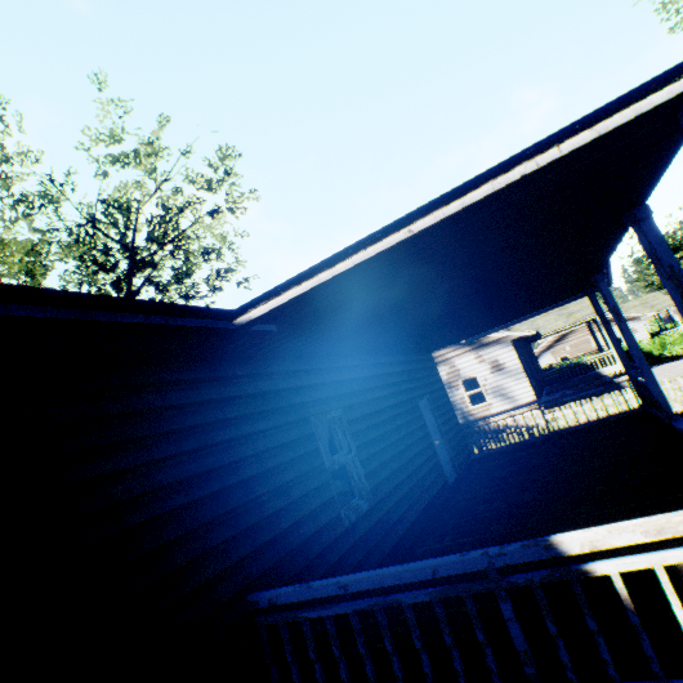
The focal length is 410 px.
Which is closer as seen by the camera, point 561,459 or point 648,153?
point 648,153

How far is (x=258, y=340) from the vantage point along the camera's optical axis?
4.73 m

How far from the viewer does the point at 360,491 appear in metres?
6.96

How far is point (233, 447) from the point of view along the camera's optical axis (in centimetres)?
474

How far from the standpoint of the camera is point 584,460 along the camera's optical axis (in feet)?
27.6

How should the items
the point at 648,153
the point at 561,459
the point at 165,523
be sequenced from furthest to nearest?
the point at 561,459, the point at 165,523, the point at 648,153

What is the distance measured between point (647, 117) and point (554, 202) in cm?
129

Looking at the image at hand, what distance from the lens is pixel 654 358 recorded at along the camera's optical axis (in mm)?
33873

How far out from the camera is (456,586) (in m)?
3.26

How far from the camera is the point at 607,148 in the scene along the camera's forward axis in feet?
9.33

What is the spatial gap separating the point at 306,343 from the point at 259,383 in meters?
0.82

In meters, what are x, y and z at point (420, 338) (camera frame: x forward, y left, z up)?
(9.30, -1.79, 0.09)

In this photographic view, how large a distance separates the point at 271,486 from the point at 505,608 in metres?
2.80

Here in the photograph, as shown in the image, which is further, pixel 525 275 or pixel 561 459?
pixel 561 459

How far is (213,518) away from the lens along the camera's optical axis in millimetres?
4172

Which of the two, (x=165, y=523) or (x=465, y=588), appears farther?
(x=165, y=523)

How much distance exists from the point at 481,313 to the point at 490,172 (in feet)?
21.8

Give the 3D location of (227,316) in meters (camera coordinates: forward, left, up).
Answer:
(3.45, 0.95, 0.22)

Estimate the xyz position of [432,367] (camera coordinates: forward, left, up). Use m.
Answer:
(13.00, -2.86, -0.80)

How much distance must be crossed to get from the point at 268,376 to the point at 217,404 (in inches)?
42.9

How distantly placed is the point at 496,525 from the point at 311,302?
5137 millimetres

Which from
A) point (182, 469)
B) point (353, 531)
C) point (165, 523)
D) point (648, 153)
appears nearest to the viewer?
point (648, 153)

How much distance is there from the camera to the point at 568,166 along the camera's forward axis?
2.93 meters
